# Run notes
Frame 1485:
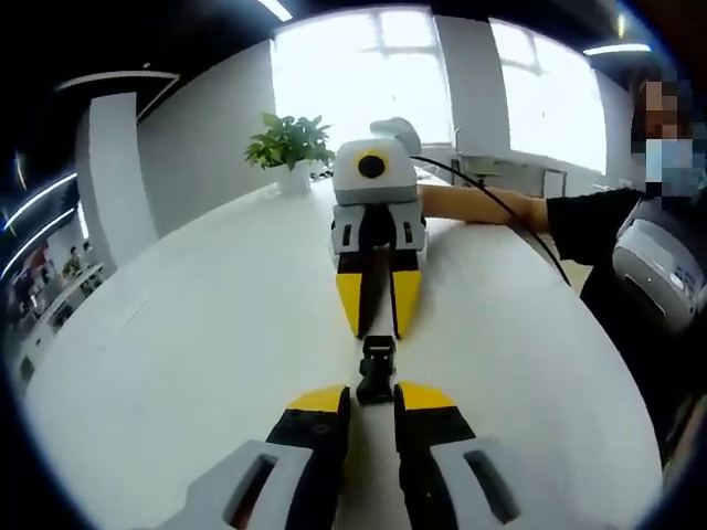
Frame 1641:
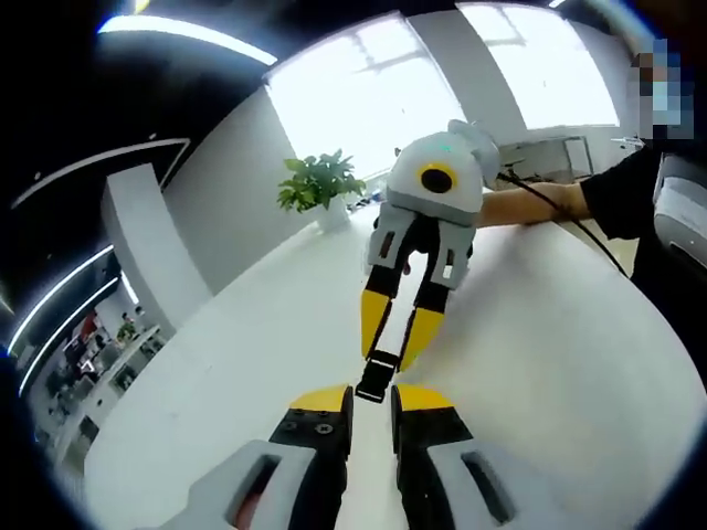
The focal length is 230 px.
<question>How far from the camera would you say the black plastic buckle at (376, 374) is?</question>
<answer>Roughly 148mm.</answer>
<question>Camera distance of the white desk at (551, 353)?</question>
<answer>Somewhere near 118mm.</answer>
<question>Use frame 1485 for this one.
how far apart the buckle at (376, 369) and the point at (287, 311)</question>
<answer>Roughly 109mm.</answer>
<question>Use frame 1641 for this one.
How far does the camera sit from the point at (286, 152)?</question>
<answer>Roughly 2232mm.</answer>
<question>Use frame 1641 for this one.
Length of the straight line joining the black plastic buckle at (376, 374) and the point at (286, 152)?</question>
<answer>Close to 2687mm.</answer>
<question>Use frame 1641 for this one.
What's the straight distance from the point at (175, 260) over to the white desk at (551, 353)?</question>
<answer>Roughly 3621mm.</answer>
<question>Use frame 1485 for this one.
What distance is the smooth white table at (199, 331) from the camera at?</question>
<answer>Roughly 188mm from the viewpoint.</answer>
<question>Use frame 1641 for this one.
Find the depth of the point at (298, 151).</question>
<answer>2257mm.</answer>
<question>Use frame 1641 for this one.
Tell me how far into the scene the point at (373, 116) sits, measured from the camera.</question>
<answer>Around 1963mm.</answer>
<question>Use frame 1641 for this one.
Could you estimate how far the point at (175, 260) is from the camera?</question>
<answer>The depth is 2455mm.</answer>
